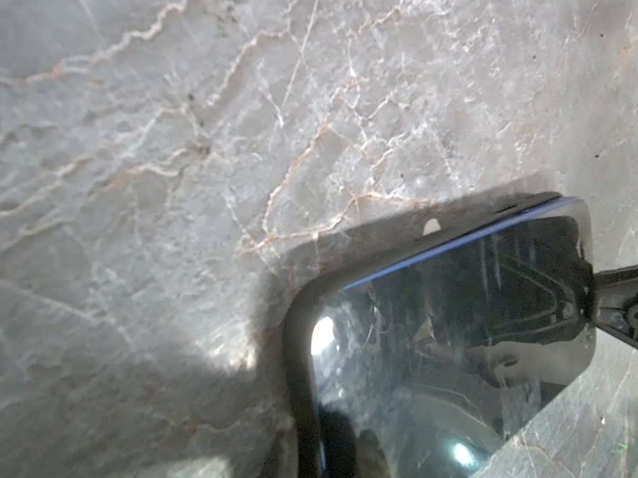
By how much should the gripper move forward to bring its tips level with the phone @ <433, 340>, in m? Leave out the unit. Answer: 0.025
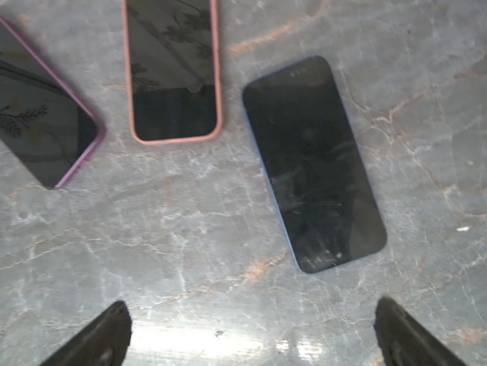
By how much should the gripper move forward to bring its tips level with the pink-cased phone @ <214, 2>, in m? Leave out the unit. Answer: 0.169
